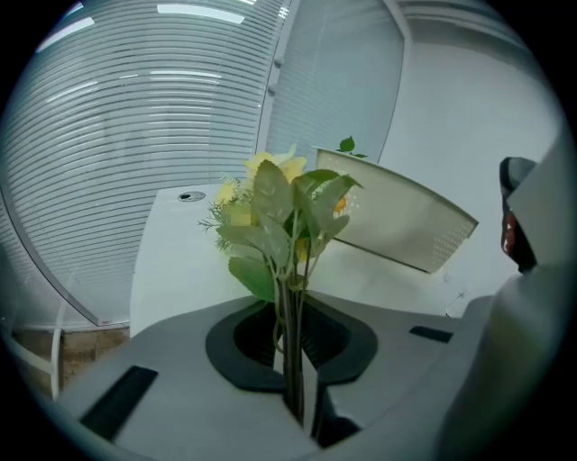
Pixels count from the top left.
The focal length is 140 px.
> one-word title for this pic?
Bouquet
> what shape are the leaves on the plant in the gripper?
They're broad ovals that taper to a point.
> How far would I have to move to get from the point at (390,165) to the point at (370,167) in a straight line, in cm? Round it. Answer in a sentence.
The straight-line distance between the point at (390,165) and the point at (370,167) is 123 cm.
> Camera-to-point at (251,131) range, in cm? Round it. Answer in a sentence.
The range from the camera to the point at (251,131) is 38 cm.
> What's the straight distance from the blooms located at (276,203) over to the point at (196,171), in cm? Round it. Answer in a sentence.
Measured in 3D, the distance from the blooms located at (276,203) to the point at (196,171) is 41 cm.
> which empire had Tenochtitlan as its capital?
The Aztec Empire
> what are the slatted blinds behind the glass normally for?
They're used to block light and give privacy.
> Say how much deeper the point at (370,167) sits than the blooms located at (276,203). Measure in cm. Round it. Answer in a sentence.
The distance from the camera to the point at (370,167) exceeds that to the blooms located at (276,203) by 8 cm.
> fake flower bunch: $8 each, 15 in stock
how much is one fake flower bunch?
One bunch costs $8.
